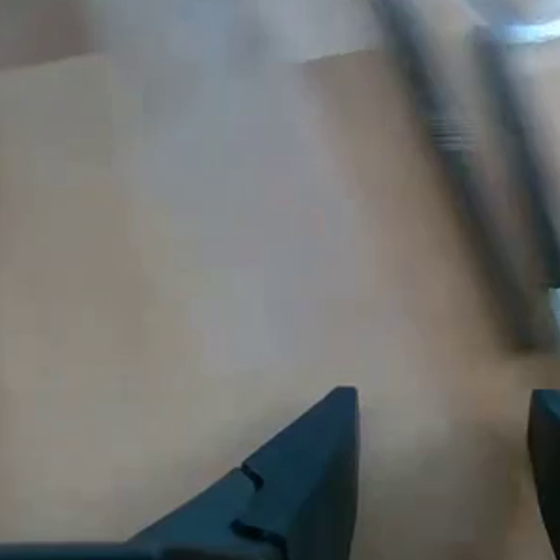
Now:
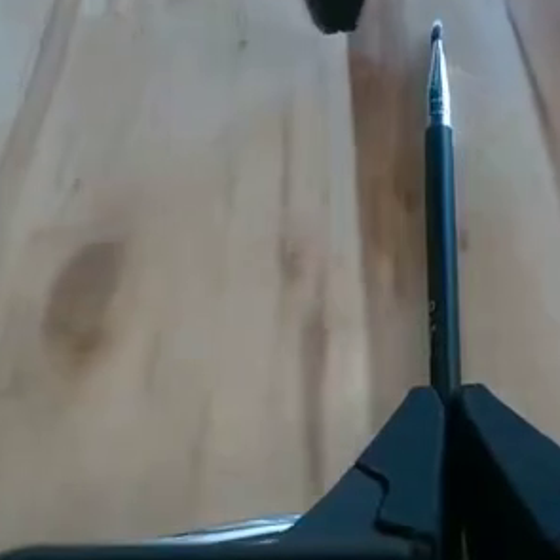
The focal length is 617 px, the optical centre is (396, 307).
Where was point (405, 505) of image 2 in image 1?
on the gripper
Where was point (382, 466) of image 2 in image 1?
on the gripper
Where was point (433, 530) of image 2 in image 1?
on the gripper
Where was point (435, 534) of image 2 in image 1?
on the gripper
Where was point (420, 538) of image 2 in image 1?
on the gripper
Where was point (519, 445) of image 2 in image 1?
on the gripper
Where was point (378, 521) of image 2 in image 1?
on the gripper
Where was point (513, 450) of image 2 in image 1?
on the gripper
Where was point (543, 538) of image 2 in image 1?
on the gripper
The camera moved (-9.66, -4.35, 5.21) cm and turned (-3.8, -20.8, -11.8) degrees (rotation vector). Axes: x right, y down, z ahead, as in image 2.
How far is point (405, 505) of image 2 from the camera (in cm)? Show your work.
Match in image 1: it moves with the camera, so can't triangulate
Depth ≈ 6.5 cm
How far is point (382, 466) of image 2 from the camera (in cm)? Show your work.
Match in image 1: it moves with the camera, so can't triangulate
Depth ≈ 7.4 cm
